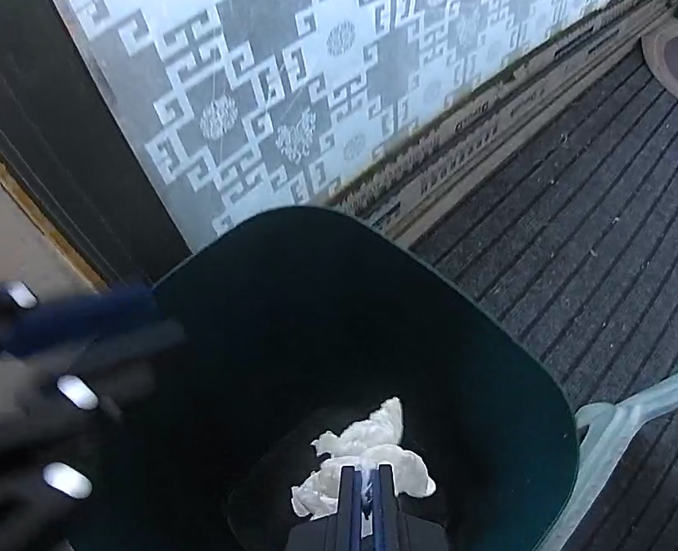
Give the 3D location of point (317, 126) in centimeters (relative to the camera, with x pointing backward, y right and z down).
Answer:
(-38.8, -1.8, -11.9)

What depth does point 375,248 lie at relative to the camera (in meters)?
0.270

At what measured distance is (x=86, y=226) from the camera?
0.258m

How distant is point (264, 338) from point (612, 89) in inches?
29.59

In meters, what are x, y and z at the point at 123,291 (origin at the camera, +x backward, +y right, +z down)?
(-0.159, -0.073, 0.004)

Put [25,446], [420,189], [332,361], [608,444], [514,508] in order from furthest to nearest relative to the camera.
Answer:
[420,189] → [332,361] → [608,444] → [514,508] → [25,446]

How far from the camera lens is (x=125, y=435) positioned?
0.281 m

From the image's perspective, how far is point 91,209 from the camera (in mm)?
257

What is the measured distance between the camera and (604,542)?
39.7 centimetres

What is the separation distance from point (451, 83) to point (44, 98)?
40.6 cm

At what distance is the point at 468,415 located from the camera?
0.302m

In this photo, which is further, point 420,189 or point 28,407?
point 420,189

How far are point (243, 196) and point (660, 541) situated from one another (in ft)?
1.707

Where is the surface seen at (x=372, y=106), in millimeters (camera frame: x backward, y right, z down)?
(-424, 28, -149)

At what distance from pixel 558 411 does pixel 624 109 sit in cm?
71.4

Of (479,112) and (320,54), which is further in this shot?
(479,112)

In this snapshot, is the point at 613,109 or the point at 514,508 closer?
the point at 514,508

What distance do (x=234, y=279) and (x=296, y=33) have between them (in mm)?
170

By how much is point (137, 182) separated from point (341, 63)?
178mm

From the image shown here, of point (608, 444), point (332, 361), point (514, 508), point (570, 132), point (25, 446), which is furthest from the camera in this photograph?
point (570, 132)

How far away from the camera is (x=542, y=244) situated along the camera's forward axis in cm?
58.4

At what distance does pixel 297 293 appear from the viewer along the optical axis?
1.080 feet

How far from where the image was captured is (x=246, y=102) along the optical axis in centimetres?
32.0
